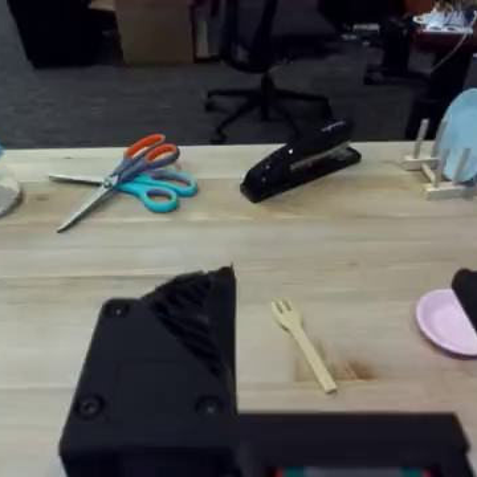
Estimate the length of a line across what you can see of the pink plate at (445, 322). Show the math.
Real size ≈ 7.1 cm
Edge pixels: (427, 292), (461, 355)
Size in pixels = √((461 − 427)² + (355 − 292)²) = 72 px
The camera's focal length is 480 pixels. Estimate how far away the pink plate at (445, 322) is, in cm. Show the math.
Depth = focal length × real size / size in pixels = 480 × 7.1 / 72 = 47.3 cm
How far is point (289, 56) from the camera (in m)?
2.134
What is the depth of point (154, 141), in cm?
67.6
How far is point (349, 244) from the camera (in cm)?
56.1
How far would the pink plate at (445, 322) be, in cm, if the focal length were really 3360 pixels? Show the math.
Depth = focal length × real size / size in pixels = 3360 × 7.1 / 72 = 331.3 cm
